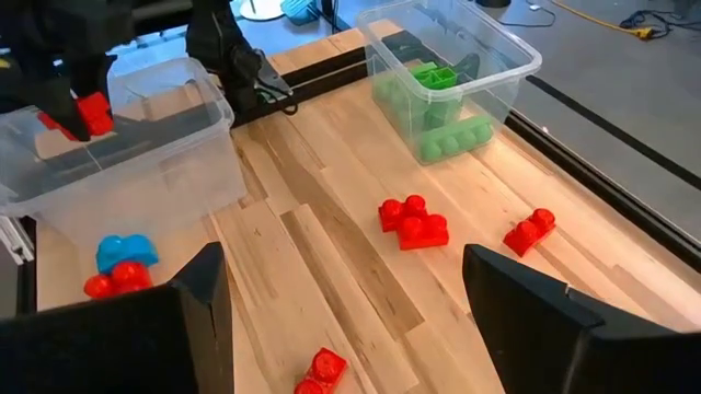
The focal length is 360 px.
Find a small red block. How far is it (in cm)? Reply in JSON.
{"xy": [395, 211], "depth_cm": 46.6}
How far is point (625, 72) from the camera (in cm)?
209.3
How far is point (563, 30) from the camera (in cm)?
241.2
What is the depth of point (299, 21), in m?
2.58
